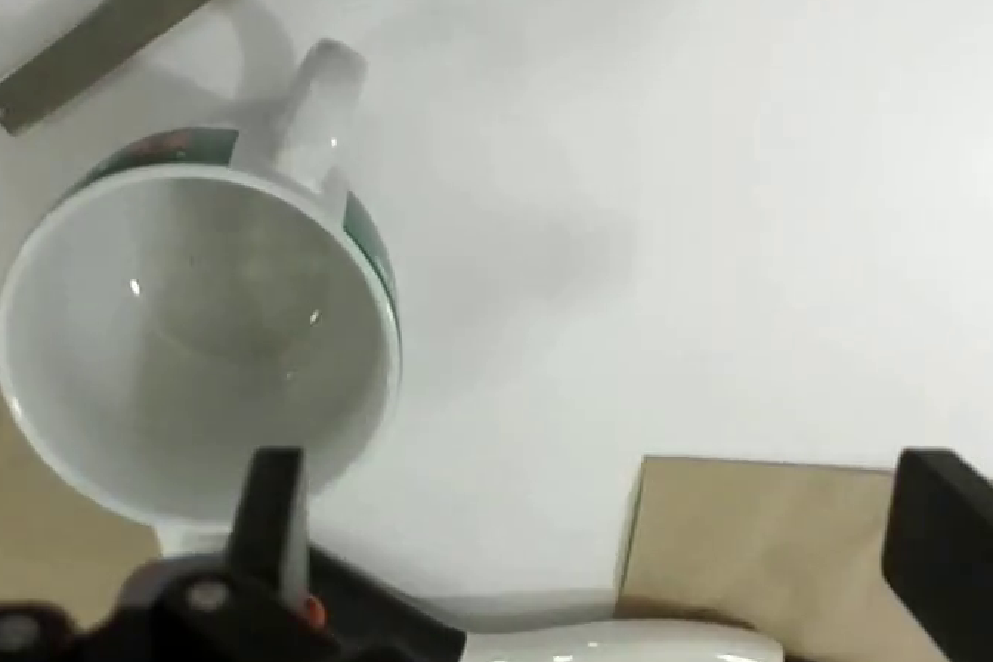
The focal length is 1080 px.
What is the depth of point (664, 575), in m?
0.46
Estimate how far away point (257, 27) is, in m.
0.36
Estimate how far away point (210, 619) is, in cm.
11.1
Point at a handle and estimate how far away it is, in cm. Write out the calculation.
Pixel: (325, 90)
Edges: (275, 119), (348, 131)
Apparent size = √((348 − 275)² + (131 − 119)²) = 74 px
True size ≈ 2.2 cm
Distance from the camera = focal length × true size / apparent size = 1080 × 2.2 / 74 = 32.1 cm
